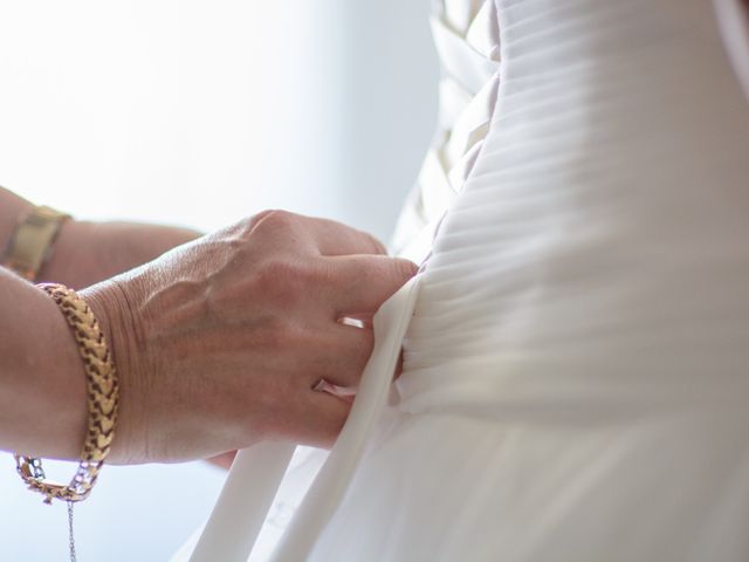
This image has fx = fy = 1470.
| camera range to the braided bracelet | 18.8in. |
| longest side of the braided bracelet | 2.6in. |
